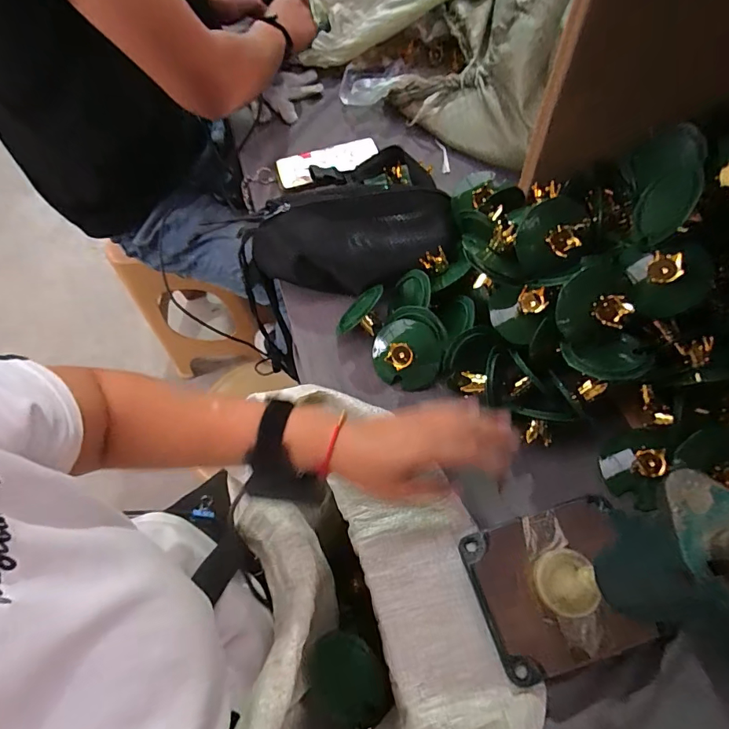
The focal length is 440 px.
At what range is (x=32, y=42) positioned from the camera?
0.59m

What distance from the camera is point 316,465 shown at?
0.35 m

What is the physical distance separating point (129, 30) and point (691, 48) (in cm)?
61.5

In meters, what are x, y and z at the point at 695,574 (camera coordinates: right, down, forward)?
(0.138, 0.087, 0.184)

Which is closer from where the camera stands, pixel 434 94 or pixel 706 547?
pixel 706 547

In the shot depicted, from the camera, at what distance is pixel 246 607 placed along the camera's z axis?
423 millimetres

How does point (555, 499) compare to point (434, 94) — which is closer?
point (555, 499)

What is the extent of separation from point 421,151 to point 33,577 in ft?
2.33

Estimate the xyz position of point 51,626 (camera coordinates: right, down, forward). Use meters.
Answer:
(-0.134, 0.112, 0.189)

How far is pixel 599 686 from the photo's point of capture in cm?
34.9

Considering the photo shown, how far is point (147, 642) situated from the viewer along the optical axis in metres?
0.23

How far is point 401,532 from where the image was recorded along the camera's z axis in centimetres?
42.2

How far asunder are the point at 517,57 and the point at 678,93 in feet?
0.70

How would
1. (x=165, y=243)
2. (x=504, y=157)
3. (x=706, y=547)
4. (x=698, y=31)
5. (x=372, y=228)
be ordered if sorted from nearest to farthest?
(x=706, y=547) < (x=698, y=31) < (x=372, y=228) < (x=504, y=157) < (x=165, y=243)

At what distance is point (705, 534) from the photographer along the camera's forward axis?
0.19 metres

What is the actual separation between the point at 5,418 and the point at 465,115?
721mm

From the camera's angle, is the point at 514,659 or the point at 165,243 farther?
the point at 165,243

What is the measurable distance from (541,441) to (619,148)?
34.2 centimetres

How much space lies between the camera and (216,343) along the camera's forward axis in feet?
3.75

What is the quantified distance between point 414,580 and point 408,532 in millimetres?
42

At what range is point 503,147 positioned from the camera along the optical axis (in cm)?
62.4

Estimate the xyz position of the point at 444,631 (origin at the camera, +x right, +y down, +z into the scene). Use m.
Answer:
(0.069, 0.232, 0.382)

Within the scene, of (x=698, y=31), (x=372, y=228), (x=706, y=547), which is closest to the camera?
(x=706, y=547)
